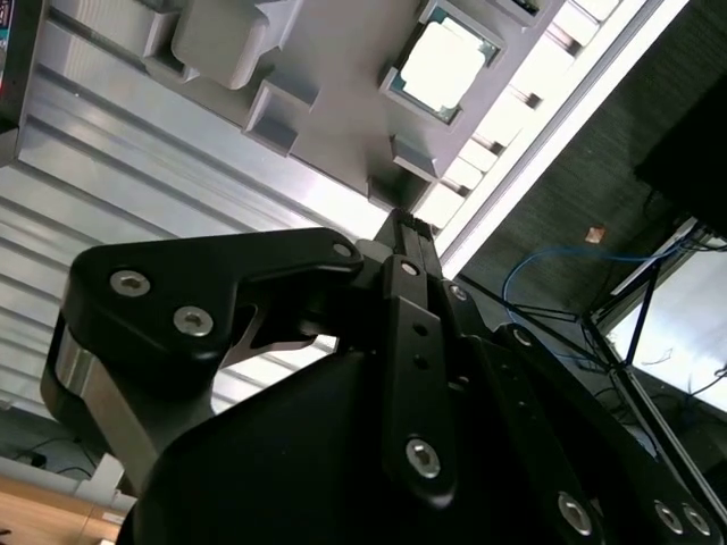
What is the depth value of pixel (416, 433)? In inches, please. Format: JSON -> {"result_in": 2.7}
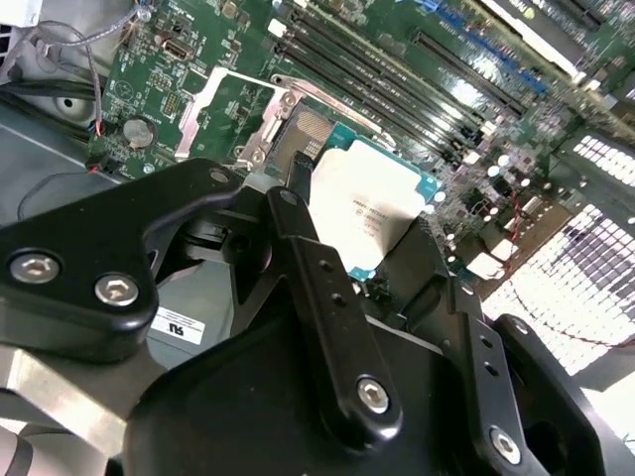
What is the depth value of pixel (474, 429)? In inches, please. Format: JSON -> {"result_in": 2.7}
